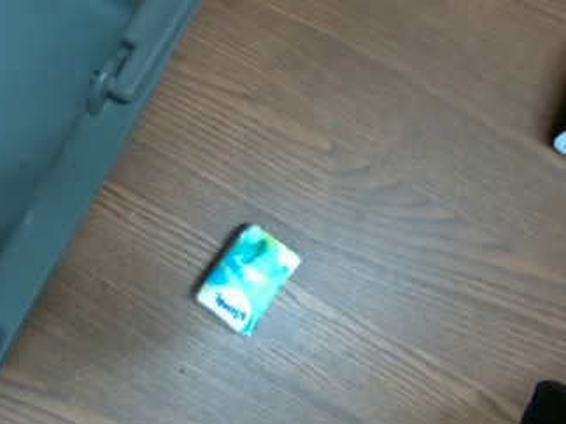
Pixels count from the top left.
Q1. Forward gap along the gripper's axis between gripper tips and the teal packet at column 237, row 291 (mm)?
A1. About 288 mm

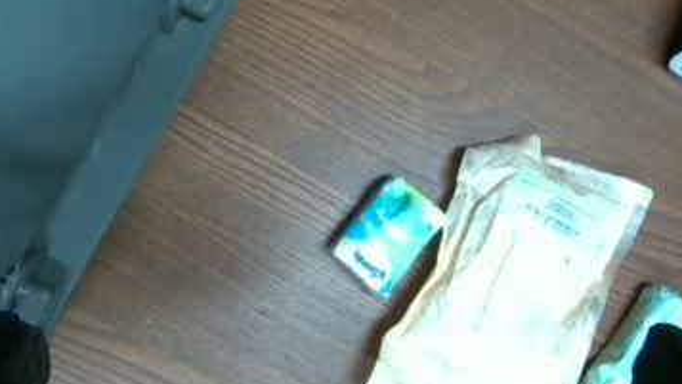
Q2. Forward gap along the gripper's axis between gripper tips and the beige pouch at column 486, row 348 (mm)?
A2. About 254 mm

